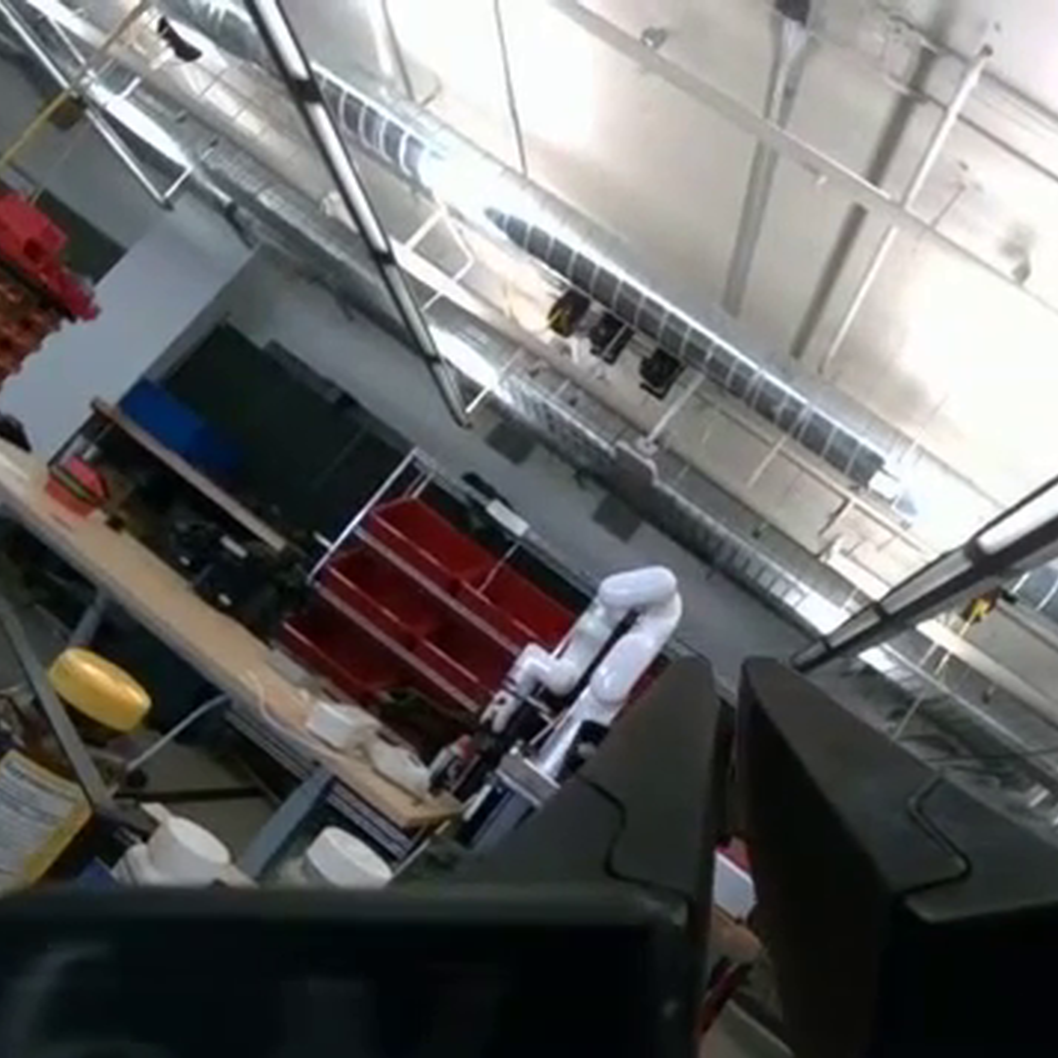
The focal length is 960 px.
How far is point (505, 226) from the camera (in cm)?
418.2
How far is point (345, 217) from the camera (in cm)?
484.1
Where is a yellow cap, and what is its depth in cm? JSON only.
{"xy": [96, 686], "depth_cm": 45.8}
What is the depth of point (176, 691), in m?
3.210
